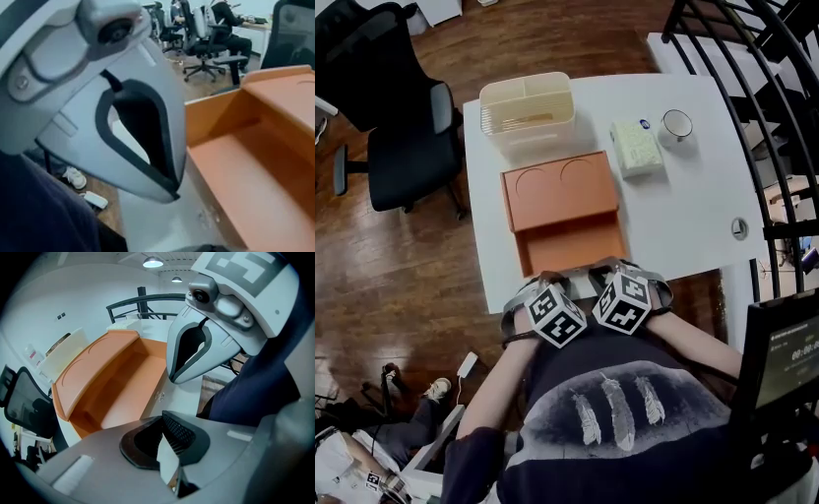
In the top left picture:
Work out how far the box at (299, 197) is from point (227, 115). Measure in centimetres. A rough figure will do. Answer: 14 centimetres
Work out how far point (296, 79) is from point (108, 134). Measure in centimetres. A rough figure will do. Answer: 24 centimetres
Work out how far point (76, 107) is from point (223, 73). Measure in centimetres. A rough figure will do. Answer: 282 centimetres
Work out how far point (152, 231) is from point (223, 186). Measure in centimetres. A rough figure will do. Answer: 8 centimetres
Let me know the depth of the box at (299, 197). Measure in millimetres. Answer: 120 millimetres
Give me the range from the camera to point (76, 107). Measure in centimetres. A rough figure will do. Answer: 9 centimetres
